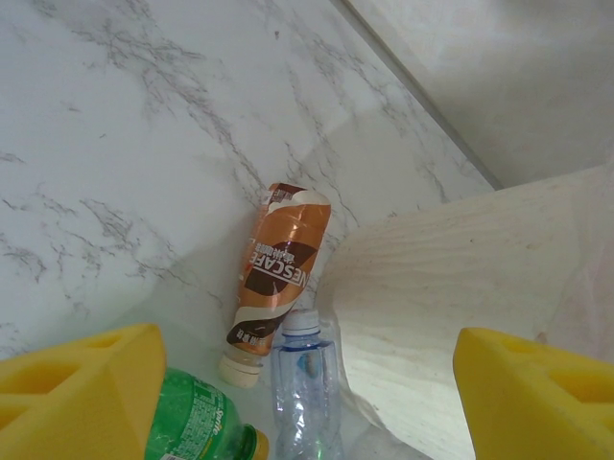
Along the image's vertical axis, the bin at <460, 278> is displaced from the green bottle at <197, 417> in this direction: up.
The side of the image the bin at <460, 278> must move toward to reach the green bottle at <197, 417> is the left.
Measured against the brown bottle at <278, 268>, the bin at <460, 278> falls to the right in the image.
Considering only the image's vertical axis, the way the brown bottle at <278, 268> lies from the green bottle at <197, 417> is up.
